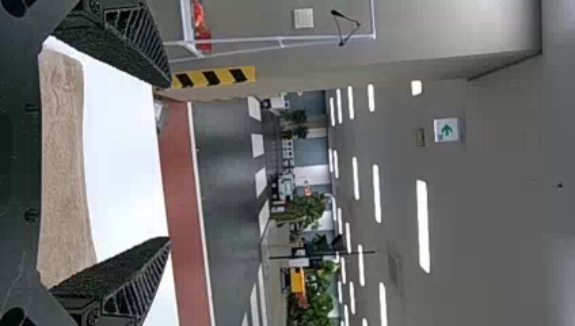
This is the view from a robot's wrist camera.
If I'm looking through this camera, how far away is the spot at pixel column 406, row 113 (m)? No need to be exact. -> About 4.4 m.
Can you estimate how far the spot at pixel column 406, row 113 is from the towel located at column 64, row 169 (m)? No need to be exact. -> Somewhere around 4.6 m.
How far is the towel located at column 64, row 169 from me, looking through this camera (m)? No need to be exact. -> Its depth is about 0.3 m.
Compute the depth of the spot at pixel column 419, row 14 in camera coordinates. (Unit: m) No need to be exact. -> Roughly 1.9 m from the viewpoint.
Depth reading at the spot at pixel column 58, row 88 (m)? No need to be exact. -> 0.3 m.
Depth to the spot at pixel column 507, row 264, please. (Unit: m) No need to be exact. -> 2.4 m, roughly.
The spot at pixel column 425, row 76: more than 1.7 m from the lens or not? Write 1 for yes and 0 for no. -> 1
